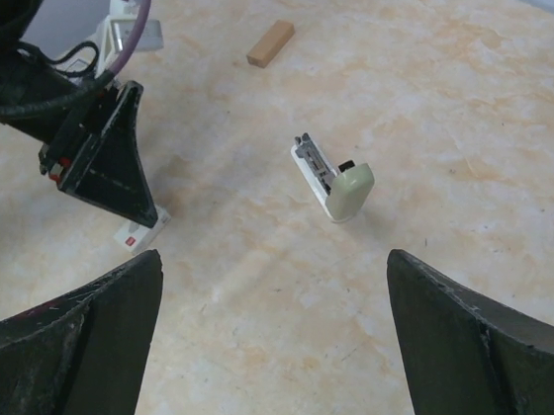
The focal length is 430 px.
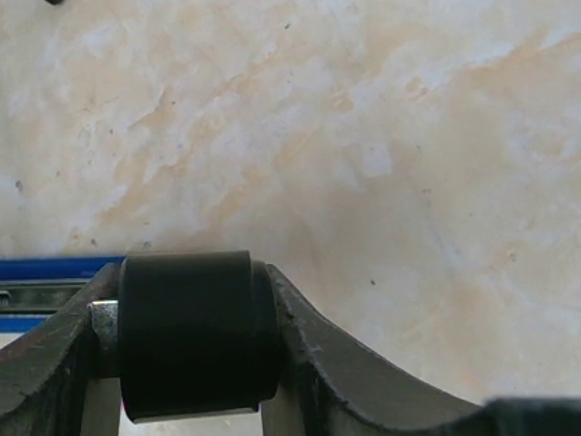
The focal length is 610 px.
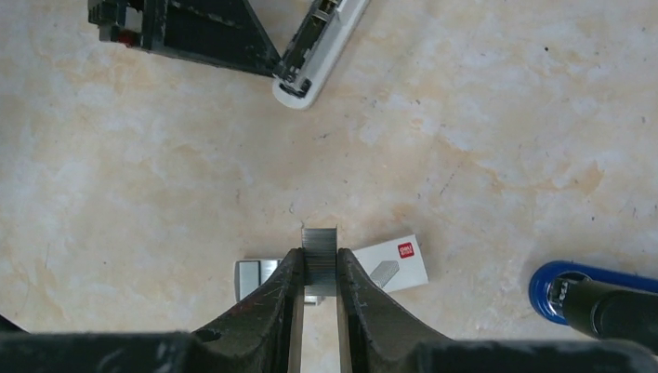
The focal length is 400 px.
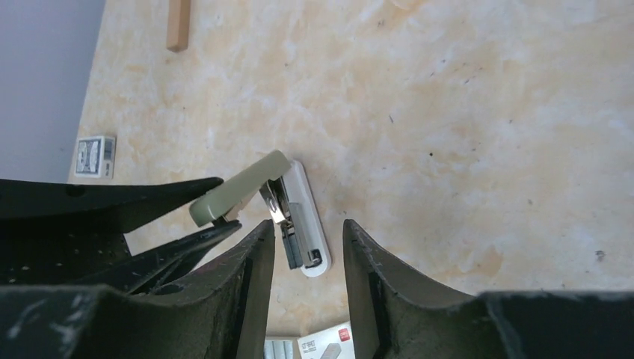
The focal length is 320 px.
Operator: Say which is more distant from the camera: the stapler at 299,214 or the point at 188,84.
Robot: the point at 188,84
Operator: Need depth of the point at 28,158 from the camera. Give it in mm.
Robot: around 579 mm
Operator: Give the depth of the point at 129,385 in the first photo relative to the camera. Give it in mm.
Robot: around 116 mm
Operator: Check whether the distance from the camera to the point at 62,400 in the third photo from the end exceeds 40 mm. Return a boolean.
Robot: true
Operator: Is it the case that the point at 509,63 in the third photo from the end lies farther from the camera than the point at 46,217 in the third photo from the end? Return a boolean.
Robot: false
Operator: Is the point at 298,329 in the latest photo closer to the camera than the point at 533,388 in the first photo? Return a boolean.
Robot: false
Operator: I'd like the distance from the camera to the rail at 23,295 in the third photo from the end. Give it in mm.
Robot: around 269 mm
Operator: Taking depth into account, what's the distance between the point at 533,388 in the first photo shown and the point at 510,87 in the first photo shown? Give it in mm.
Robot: around 484 mm
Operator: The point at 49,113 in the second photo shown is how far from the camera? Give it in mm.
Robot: around 291 mm
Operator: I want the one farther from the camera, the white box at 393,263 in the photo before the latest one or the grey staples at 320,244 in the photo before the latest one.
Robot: the white box
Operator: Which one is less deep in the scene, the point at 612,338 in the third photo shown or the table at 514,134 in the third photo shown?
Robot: the point at 612,338 in the third photo shown
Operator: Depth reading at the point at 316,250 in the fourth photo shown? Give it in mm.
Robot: around 274 mm
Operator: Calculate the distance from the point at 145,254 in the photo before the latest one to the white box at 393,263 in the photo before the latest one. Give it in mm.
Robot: around 177 mm
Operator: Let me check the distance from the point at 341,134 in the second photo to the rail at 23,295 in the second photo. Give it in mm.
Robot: around 162 mm
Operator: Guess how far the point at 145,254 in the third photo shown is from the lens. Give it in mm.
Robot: around 287 mm
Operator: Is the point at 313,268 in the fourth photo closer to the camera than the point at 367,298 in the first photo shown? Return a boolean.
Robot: true
